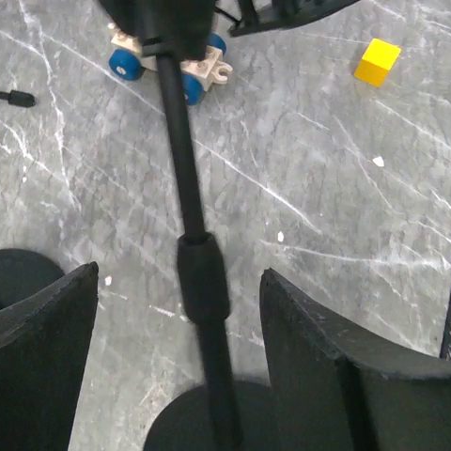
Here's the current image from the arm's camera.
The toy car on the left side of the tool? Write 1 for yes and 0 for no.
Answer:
0
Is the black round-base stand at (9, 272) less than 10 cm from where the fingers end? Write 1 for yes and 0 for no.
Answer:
0
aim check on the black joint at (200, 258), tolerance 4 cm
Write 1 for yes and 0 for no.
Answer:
1
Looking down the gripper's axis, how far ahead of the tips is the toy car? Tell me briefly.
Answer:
24 cm from the fingertips.
